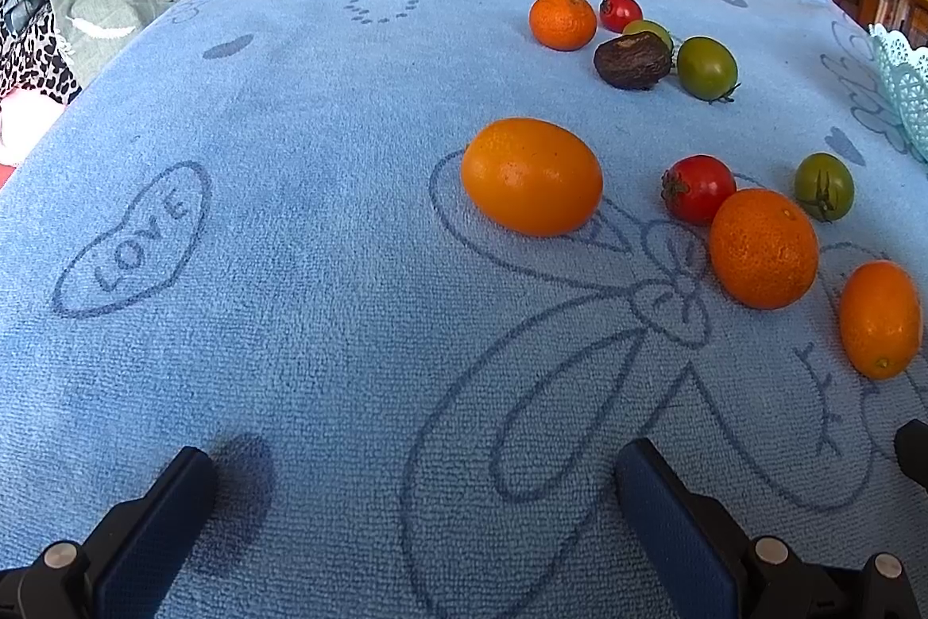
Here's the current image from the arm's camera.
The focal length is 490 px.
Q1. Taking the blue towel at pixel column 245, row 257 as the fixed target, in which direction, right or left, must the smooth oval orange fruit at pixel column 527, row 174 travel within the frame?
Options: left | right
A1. left

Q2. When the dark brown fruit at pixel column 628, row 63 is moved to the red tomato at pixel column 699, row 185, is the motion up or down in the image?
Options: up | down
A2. down

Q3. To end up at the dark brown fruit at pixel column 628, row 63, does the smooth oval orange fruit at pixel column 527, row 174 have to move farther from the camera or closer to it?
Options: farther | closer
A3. farther

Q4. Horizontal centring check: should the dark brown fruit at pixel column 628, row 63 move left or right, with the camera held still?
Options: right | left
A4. left

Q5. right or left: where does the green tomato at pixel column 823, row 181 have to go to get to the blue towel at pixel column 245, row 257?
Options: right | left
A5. left

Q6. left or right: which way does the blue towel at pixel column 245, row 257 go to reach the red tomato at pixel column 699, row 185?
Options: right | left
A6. right

